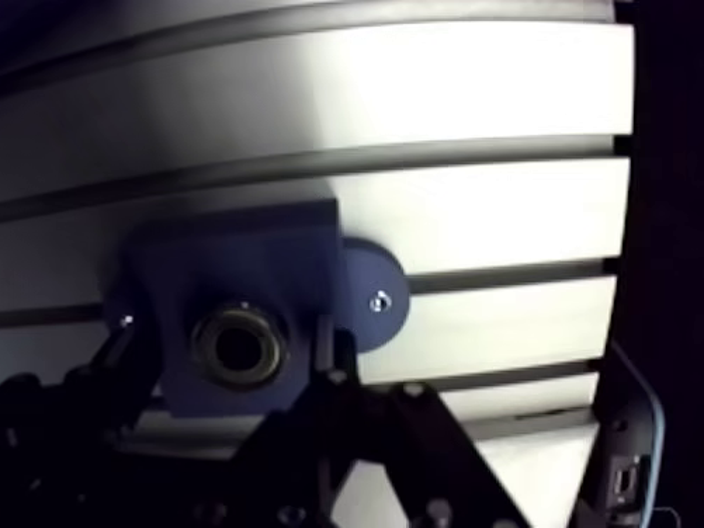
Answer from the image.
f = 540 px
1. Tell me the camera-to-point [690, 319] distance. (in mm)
1307 mm
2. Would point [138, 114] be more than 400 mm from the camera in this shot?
no
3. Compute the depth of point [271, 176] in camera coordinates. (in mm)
186 mm
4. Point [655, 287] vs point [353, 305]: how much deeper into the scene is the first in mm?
1060 mm
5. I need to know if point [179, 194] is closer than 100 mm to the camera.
no
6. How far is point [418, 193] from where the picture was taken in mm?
187 mm
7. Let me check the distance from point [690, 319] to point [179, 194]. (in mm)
1531 mm
